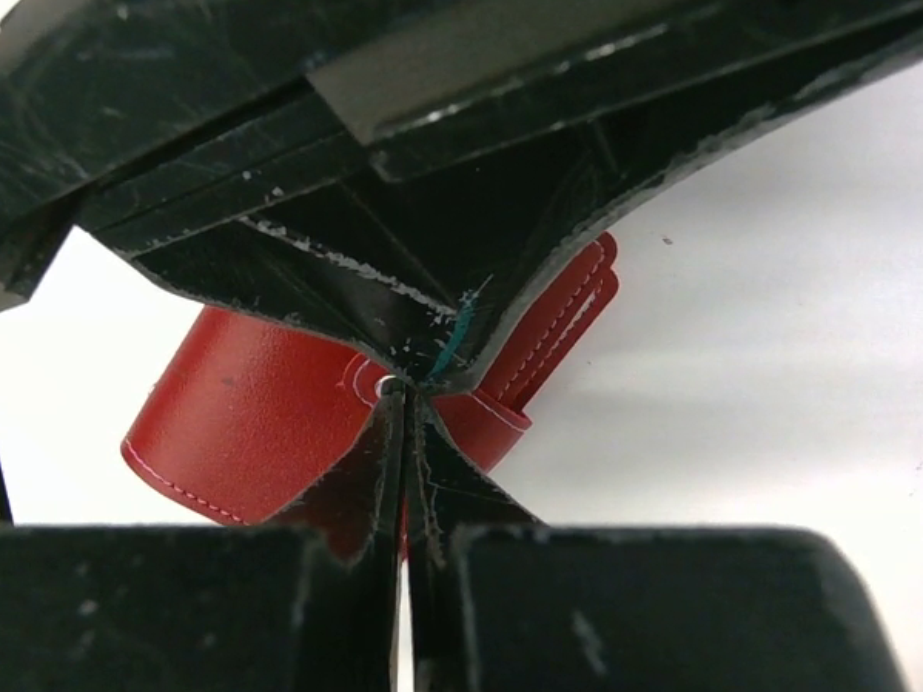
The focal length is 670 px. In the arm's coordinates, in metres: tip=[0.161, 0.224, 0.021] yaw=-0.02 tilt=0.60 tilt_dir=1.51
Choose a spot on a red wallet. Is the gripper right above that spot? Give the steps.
Red wallet: pixel (262, 398)
Where the gripper would land: (402, 375)
Offset right in the picture ≈ -0.033 m
Offset up in the picture ≈ 0.000 m
Picture right, in the arm's axes = (cos(yaw), sin(yaw)) = (cos(-0.02), sin(-0.02)) = (1.000, -0.020)
Picture up, in the arm's axes = (-sin(yaw), cos(yaw)) = (0.020, 1.000)
Move = offset right × picture right + offset up × picture up = -0.033 × (1.000, -0.020) + 0.000 × (0.020, 1.000) = (-0.033, 0.001) m
Target = tip + move = (0.161, 0.224) + (-0.033, 0.001) = (0.128, 0.225) m
Distance to move = √((-0.033)² + 0.001²) = 0.033 m
Lined up (within 0.02 m)? 0.033 ≥ 0.02, so no
